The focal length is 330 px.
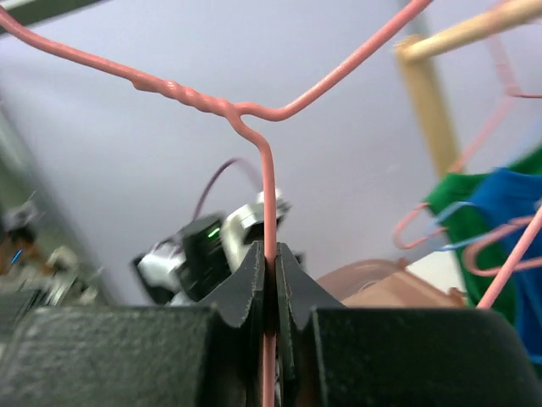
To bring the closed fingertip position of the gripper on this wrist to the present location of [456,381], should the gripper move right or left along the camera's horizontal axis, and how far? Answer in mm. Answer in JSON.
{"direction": "right", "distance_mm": 18}

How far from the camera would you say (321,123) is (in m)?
0.886

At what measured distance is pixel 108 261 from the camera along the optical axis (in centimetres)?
81.9

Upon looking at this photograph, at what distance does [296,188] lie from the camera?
905 mm

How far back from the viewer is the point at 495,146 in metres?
0.813

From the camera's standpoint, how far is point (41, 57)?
0.703 m

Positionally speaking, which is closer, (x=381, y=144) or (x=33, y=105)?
(x=33, y=105)

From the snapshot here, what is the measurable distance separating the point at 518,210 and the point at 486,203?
3.4 cm

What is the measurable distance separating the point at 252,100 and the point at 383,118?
1.217 ft

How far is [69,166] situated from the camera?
2.486ft

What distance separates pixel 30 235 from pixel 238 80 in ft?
1.993

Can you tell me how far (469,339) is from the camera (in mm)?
31

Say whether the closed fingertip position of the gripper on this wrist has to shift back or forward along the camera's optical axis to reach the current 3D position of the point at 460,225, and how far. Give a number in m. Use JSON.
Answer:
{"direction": "forward", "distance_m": 0.223}

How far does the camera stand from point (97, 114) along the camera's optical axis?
2.466 feet

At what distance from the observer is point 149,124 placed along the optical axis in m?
0.782

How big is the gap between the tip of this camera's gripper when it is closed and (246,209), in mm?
173

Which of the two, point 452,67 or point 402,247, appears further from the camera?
point 402,247

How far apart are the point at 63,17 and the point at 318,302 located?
0.890 metres

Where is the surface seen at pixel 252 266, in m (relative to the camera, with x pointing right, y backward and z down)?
(-0.007, -0.111, 0.020)

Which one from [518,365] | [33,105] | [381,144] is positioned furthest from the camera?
[381,144]

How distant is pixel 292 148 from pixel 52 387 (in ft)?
2.861

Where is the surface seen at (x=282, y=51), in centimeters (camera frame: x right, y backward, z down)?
(2.0, -82.4, -38.9)

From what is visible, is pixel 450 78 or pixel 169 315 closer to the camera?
pixel 169 315

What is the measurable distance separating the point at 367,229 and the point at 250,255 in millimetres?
901

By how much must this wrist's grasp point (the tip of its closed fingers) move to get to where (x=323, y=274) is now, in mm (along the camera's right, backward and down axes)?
(144, -823, 177)

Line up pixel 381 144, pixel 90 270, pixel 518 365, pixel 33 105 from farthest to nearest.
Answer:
pixel 381 144 > pixel 90 270 > pixel 33 105 > pixel 518 365

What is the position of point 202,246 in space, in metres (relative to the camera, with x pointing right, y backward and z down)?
(-0.079, -0.369, 0.043)
